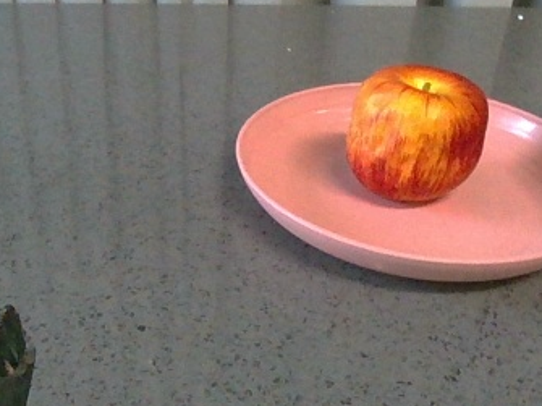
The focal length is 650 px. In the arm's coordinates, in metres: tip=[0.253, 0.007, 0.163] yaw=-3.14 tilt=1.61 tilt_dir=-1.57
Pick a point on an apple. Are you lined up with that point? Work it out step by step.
Apple: at (414, 138)
Spot straight below the gripper: below the picture
Offset right in the picture ≈ 0.083 m
Offset up in the picture ≈ 0.202 m
Picture right, in the arm's axes = (cos(yaw), sin(yaw)) = (cos(-3.14), sin(-3.14)) = (-1.000, -0.002)
Picture up, in the arm's axes = (-sin(yaw), cos(yaw)) = (0.002, -1.000)
Move = offset right · picture right + offset up · picture up = 0.083 · (-1.000, -0.002) + 0.202 · (0.002, -1.000) = (-0.083, -0.202) m
Target = tip + move = (0.253, 0.007) + (-0.083, -0.202) = (0.170, -0.195) m
Length of the move = √((-0.083)² + (-0.202)²) = 0.218 m
Lined up (within 0.02 m)? 0.218 ≥ 0.02, so no
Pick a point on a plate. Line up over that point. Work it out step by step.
Plate: at (537, 198)
Spot straight below the gripper: below the picture
Offset right in the picture ≈ 0.161 m
Offset up in the picture ≈ 0.221 m
Picture right, in the arm's axes = (cos(yaw), sin(yaw)) = (cos(-3.14), sin(-3.14)) = (-1.000, -0.002)
Picture up, in the arm's axes = (-sin(yaw), cos(yaw)) = (0.002, -1.000)
Move = offset right · picture right + offset up · picture up = 0.161 · (-1.000, -0.002) + 0.221 · (0.002, -1.000) = (-0.161, -0.221) m
Target = tip + move = (0.253, 0.007) + (-0.161, -0.221) = (0.092, -0.214) m
Length of the move = √((-0.161)² + (-0.221)²) = 0.273 m
Lined up already (within 0.02 m)? 0.273 ≥ 0.02, so no
